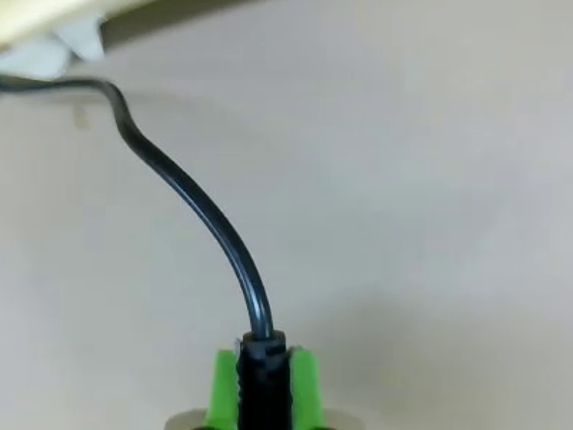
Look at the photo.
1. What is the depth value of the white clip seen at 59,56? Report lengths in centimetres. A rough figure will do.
30
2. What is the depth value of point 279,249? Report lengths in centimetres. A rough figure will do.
28
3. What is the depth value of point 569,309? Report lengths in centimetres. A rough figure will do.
25
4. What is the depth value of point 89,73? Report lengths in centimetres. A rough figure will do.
31
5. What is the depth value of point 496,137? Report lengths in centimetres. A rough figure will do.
26
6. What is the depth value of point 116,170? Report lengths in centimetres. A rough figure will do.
30
